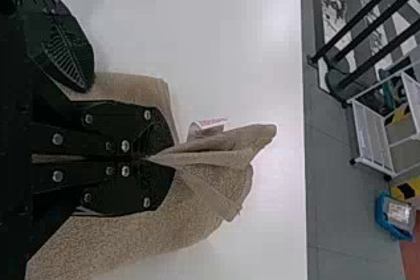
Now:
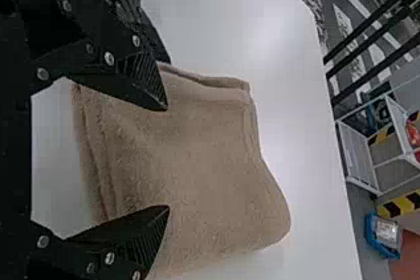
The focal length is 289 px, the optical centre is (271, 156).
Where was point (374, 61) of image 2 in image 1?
[397, 31]
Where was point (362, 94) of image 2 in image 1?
[380, 71]
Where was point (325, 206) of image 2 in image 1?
[276, 188]
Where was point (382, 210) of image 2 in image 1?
[396, 191]
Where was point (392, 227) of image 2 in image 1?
[405, 209]
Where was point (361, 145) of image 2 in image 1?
[376, 125]
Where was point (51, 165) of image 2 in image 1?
out of view
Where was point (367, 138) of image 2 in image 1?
[384, 117]
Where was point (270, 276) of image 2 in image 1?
[200, 254]
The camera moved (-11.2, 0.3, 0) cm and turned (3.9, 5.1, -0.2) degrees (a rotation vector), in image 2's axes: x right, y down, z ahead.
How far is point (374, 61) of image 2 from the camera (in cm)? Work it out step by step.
Match in image 1: (397, 31)
Lens distortion: small
Without the rotation = (397, 31) rotated by (-3.9, -5.1, 0.2) degrees = (365, 58)
Disparity in x = 365 − 374 = -9 px, too small to triangulate
Depth by eye ≈ 414.5 cm
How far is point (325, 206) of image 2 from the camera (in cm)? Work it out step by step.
Match in image 1: (276, 188)
Lens distortion: small
Without the rotation = (276, 188) rotated by (-3.9, -5.1, 0.2) degrees = (250, 208)
Disparity in x = 250 − 325 = -75 px
Pixels from centre = 250 − 271 = -21 px
Depth = (focal length × move right − pixels from centre × move ahead) ÷ disparity = (289 × (-11.2) − (-21) × 0) ÷ (-75) = (-3236.8 − 0) ÷ (-75) = -3236.8 ÷ (-75) = 43.2 cm
